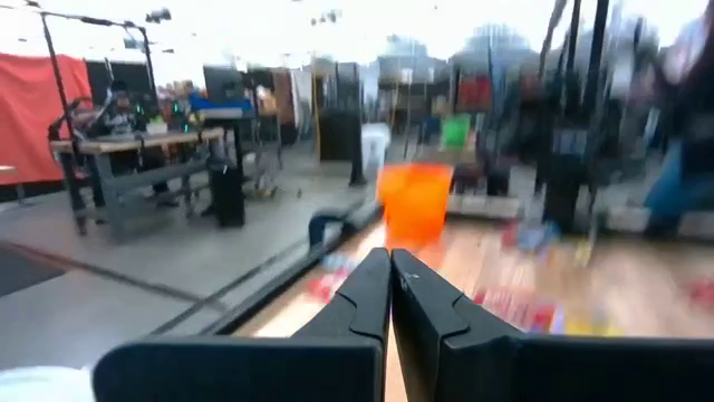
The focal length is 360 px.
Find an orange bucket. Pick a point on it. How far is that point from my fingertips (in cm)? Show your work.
Where the fingertips would meet: pixel (392, 267), depth ≈ 11.0 cm
Orange bucket: pixel (413, 184), depth ≈ 65.5 cm
Ahead = object depth - fingertip depth = 65.5 - 11.0 = 54.5 cm
Right of the fingertips ≈ 8.7 cm
Down from the fingertips ≈ -5.4 cm
Straight-line distance = √(ahead² + right² + down²) = √(54.5² + 8.7² + (-5.4)²) = 55.5 cm
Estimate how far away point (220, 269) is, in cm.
259.0
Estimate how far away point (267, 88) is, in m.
5.194
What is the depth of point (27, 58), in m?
3.399
